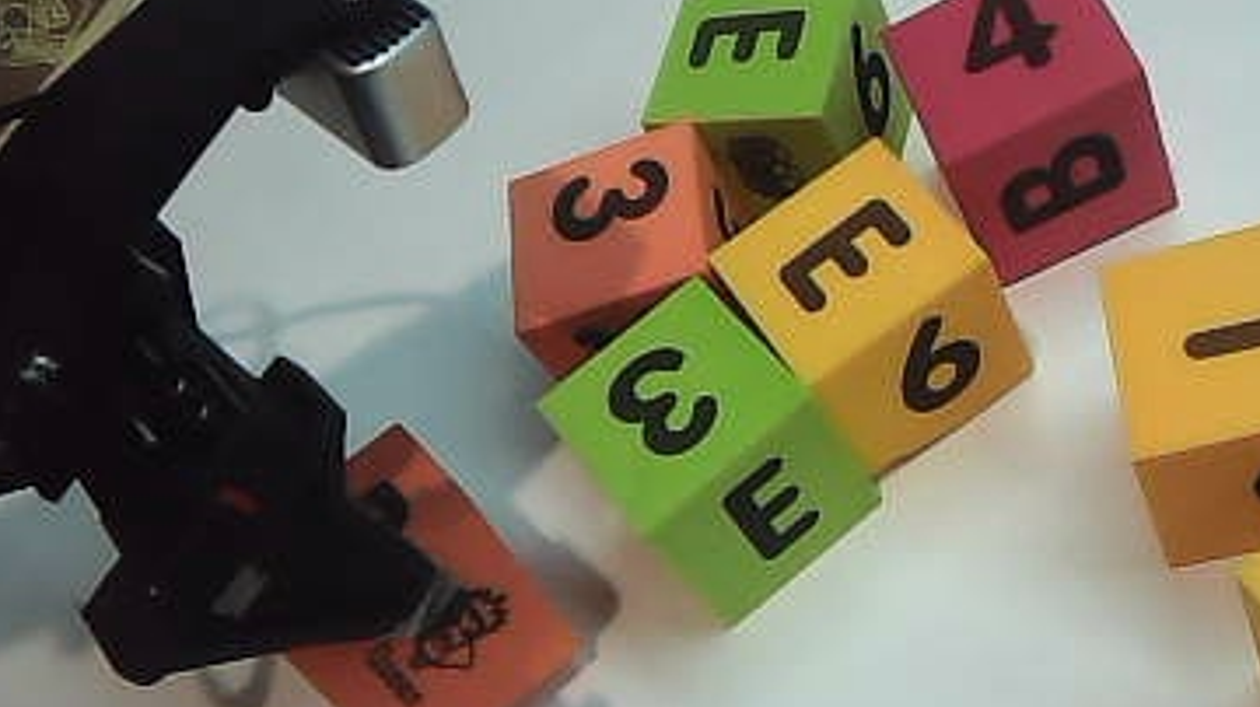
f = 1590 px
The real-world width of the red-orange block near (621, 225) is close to 6 centimeters.
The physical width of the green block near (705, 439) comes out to 5 centimeters.
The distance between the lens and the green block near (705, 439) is 35 centimeters.
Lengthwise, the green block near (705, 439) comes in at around 7 centimeters.
